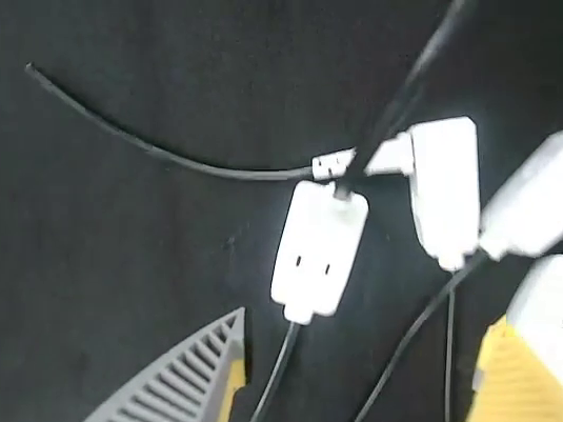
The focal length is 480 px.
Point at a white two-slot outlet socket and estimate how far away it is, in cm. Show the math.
Location: (314, 254)
Opposite edges: (298, 323), (334, 187)
Apparent size = √((334 - 298)² + (323 - 187)²) = 141 px
True size ≈ 5.7 cm
Distance = focal length × true size / apparent size = 480 × 5.7 / 141 = 19.4 cm
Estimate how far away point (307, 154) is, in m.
0.196
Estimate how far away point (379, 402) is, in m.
0.211
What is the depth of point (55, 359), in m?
0.220
